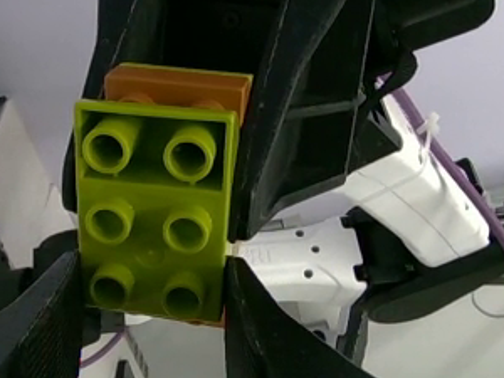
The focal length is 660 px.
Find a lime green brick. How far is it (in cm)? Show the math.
Position in the image: (155, 165)
Edges: (78, 204), (226, 217)
Size in pixels = sqrt((226 - 78)^2 + (217 - 204)^2) = 149 px
Actual size: about 3.0 cm
Depth = focal length * actual size / size in pixels = 660 * 3.0 / 149 = 13.3 cm
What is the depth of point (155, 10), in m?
0.18
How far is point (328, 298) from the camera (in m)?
0.54
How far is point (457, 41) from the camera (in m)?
0.73
